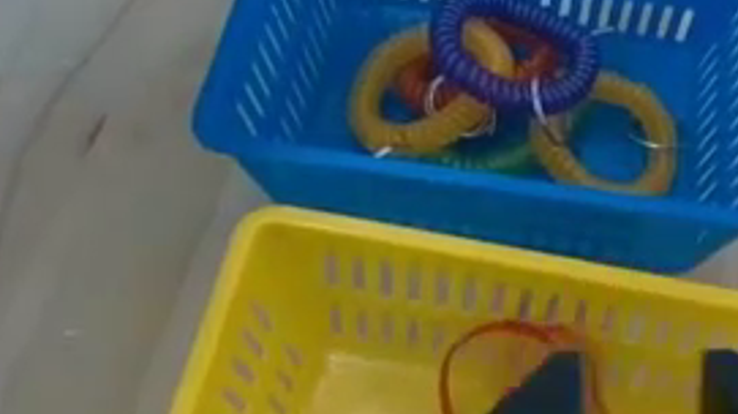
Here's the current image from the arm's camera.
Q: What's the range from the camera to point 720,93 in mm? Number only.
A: 269
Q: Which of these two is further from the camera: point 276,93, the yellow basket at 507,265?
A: point 276,93
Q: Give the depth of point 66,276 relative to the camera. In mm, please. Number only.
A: 279
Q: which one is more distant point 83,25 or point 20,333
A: point 83,25
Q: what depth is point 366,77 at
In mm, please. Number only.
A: 290
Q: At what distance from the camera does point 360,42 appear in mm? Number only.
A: 312
